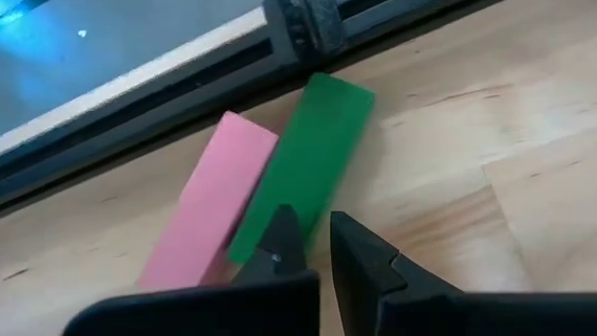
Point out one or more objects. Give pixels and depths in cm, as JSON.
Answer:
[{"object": "black rail", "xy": [171, 92], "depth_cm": 14.3}, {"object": "green block", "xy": [312, 150], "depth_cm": 11.9}, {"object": "pink block", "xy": [207, 207], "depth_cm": 12.2}]

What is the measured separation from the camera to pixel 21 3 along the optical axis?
4.042ft

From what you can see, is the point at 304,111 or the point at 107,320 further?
the point at 304,111

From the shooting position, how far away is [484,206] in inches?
4.46

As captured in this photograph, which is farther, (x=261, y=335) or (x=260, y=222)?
(x=260, y=222)

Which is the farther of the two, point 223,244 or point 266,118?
point 266,118

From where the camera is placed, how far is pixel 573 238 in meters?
0.105

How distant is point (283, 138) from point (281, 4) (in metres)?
0.044

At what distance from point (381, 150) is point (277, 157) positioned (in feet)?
0.128

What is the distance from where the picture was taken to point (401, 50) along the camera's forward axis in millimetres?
130

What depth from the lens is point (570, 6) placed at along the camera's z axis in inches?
4.55

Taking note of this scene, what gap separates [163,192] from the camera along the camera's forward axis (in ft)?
0.492

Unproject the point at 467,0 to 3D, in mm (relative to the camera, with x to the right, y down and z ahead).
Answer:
(62, -61, 123)

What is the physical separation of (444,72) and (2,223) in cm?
22.0

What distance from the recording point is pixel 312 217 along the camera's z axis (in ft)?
0.378

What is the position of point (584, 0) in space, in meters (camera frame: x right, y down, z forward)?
(0.099, -0.058, 0.114)

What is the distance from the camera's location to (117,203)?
0.156 metres

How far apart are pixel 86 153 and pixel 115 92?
0.030m
